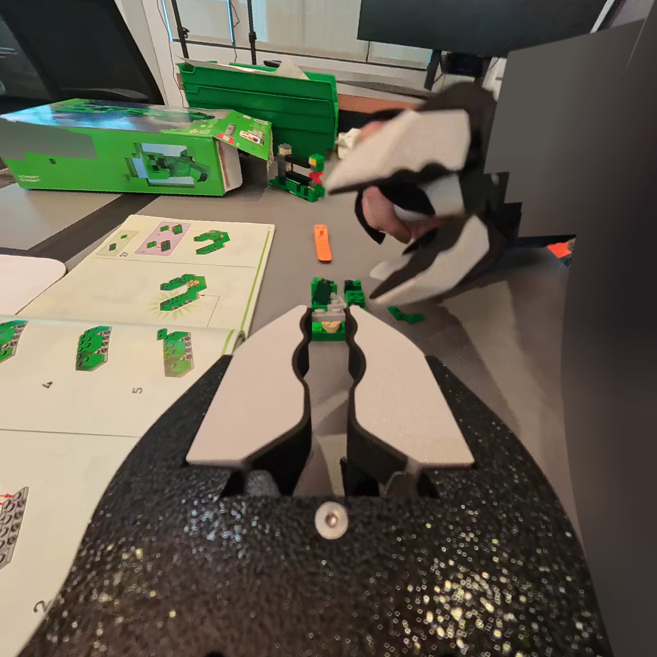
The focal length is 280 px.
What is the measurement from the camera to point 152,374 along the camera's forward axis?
6.59 inches

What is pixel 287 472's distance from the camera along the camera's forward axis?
0.243 ft

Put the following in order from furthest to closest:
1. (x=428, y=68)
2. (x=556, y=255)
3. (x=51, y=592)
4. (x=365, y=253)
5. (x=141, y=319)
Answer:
(x=428, y=68), (x=556, y=255), (x=365, y=253), (x=141, y=319), (x=51, y=592)

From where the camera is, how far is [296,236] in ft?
1.153

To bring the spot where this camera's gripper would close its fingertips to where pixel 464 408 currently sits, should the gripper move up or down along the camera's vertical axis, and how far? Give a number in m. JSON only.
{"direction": "down", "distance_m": 0.031}

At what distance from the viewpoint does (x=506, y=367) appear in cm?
22.7

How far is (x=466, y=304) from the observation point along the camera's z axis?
0.282 meters

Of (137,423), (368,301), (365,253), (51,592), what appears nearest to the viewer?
(51,592)

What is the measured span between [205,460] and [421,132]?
0.158 meters

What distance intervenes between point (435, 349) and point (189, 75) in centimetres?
64.4

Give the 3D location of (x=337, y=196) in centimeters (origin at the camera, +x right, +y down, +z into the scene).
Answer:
(1.6, -22.0, 45.9)

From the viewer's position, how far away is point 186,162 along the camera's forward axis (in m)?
0.375

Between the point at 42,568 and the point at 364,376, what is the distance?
16.4 cm

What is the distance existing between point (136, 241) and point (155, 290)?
0.333 ft

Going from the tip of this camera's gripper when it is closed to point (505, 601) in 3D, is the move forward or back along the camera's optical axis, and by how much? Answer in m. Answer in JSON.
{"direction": "back", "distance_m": 0.103}

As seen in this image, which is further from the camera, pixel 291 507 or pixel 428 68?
pixel 428 68

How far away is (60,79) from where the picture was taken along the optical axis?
85.8 centimetres

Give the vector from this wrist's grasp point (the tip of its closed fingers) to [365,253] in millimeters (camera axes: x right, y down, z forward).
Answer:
(45, -82, 192)

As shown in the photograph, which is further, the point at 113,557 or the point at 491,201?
the point at 491,201

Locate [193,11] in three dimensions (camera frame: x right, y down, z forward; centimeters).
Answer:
(-148.2, -346.9, 301.9)

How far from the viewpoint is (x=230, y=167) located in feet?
1.328

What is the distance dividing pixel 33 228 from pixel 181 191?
17.2cm

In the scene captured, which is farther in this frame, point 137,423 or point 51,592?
point 137,423

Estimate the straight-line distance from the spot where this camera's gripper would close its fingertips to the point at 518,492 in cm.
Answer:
10.4

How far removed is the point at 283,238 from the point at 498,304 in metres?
0.255

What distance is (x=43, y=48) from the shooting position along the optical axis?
823 mm

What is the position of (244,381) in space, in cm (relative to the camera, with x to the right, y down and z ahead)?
(-2.6, 1.6, 8.4)
